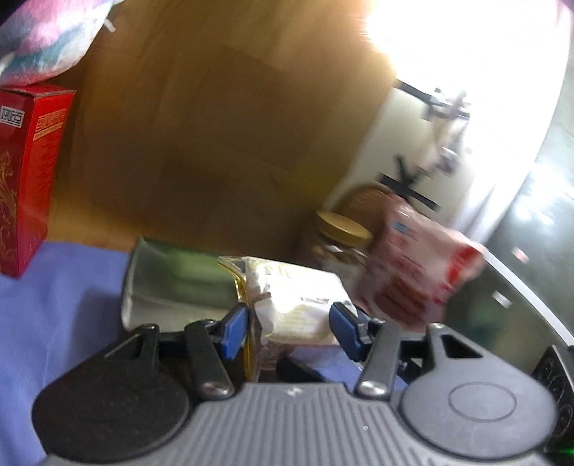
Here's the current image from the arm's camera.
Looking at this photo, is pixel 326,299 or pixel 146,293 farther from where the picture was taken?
Pixel 146,293.

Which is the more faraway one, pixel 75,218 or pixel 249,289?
Pixel 75,218.

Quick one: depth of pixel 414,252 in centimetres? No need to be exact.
Roughly 44 centimeters.

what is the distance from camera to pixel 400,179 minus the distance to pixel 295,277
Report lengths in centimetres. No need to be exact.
Roughly 31 centimeters.

